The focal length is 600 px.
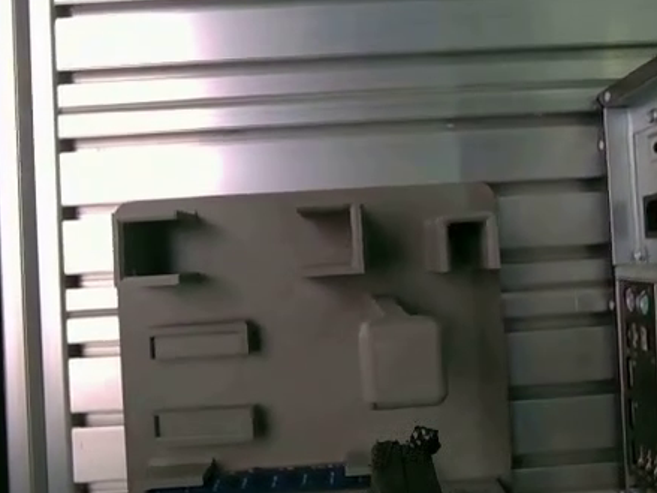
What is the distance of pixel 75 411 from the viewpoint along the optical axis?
0.350 metres

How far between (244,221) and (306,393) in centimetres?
10.3

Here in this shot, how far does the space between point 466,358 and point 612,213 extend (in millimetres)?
118

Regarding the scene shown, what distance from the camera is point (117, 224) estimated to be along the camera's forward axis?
30.5cm

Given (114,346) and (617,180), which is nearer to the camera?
(617,180)

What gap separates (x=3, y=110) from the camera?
353 millimetres

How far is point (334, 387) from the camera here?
337mm

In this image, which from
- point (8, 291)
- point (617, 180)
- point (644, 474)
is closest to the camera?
point (644, 474)

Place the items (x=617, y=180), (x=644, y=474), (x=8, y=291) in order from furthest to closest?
(x=8, y=291) > (x=617, y=180) > (x=644, y=474)

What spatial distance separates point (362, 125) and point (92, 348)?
0.203 m

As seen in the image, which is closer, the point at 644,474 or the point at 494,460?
the point at 644,474

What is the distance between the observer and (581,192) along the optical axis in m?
0.341

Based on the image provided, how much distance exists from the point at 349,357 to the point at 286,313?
0.141ft

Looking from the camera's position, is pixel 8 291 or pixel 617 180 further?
pixel 8 291

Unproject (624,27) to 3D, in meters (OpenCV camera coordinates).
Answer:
(0.177, -0.131, 0.340)

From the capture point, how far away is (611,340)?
0.338 m

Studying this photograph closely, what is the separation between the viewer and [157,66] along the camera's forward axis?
35.2cm

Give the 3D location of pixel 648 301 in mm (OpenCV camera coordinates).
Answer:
(163, 28, 291)

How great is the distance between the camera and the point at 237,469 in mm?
339

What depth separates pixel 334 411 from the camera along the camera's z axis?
1.106ft

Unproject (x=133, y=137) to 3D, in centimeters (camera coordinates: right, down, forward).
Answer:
(-11.3, -6.4, 35.2)

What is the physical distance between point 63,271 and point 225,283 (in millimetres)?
96

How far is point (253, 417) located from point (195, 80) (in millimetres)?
196
